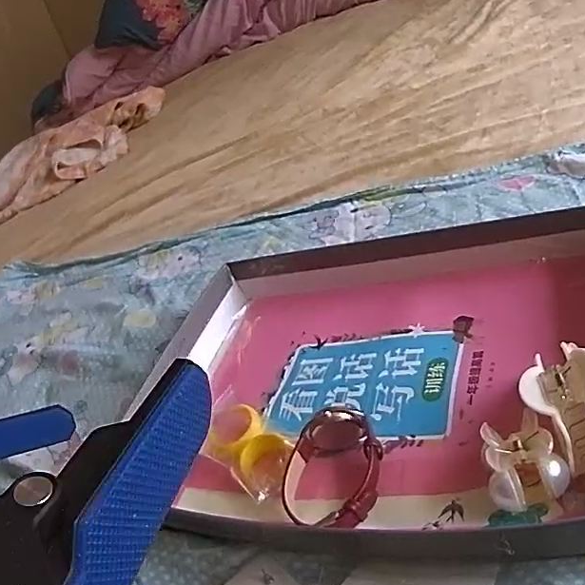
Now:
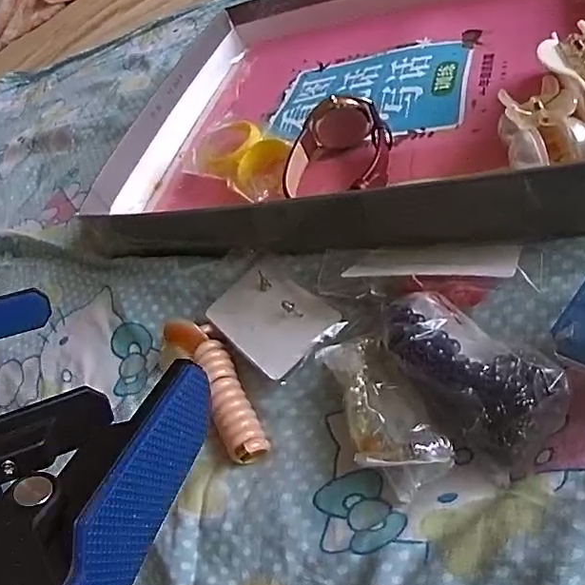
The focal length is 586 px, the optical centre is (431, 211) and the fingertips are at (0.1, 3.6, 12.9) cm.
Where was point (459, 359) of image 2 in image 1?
out of view
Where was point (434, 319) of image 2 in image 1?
out of view
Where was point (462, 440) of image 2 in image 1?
out of view
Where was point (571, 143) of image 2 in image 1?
[546, 478]
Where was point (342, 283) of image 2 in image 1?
out of view
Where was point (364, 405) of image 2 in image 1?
out of view
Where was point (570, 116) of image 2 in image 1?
[547, 454]
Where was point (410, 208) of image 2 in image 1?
[398, 541]
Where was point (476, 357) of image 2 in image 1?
out of view
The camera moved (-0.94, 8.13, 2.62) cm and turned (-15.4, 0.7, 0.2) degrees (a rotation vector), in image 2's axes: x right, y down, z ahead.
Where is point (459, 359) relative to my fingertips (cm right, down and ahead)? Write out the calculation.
Same point in image 1: out of view, so can't triangulate
Estimated depth: about 19.3 cm
Right of the camera = (x - centre x) * depth / focal length = (459 - 431) * 19.3 / 586 = 0.9 cm
Down from the camera = (y - centre y) * depth / focal length = (359 - 211) * 19.3 / 586 = 4.9 cm
Offset = (right, down, depth) - fingertips = (0.9, 4.9, 19.3) - (0.1, 3.6, 12.9) = (0.8, 1.3, 6.4) cm
Between the fingers? no
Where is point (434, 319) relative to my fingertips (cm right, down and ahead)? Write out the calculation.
Same point in image 1: out of view, so can't triangulate
Estimated depth: about 20.7 cm
Right of the camera = (x - centre x) * depth / focal length = (434 - 431) * 20.7 / 586 = 0.1 cm
Down from the camera = (y - centre y) * depth / focal length = (319 - 211) * 20.7 / 586 = 3.8 cm
Offset = (right, down, depth) - fingertips = (0.1, 3.8, 20.7) - (0.1, 3.6, 12.9) = (0.0, 0.2, 7.8) cm
Between the fingers? no
